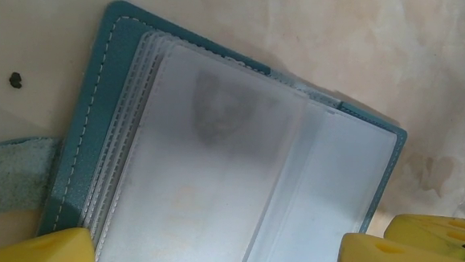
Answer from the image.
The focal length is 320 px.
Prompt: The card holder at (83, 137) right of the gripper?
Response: nope

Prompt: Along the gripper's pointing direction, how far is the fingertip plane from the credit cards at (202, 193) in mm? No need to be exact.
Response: 19 millimetres

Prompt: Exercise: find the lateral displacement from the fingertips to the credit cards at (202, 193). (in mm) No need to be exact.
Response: 5 millimetres to the left

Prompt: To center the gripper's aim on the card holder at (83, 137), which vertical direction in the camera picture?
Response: up

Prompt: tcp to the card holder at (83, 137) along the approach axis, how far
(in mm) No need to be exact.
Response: 10 millimetres

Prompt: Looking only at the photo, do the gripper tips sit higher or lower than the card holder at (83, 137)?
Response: lower

